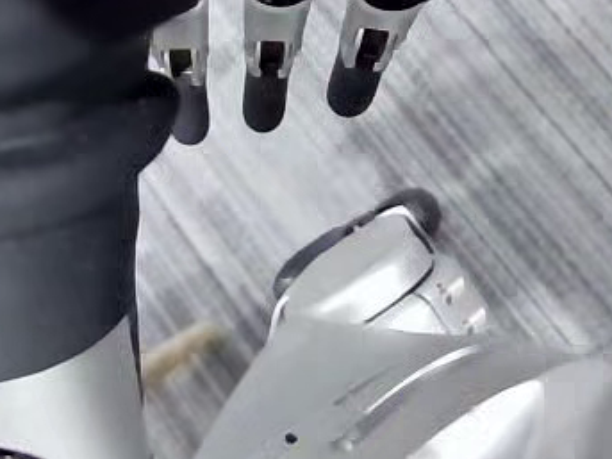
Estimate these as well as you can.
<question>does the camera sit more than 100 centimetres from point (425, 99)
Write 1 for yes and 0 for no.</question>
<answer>0</answer>
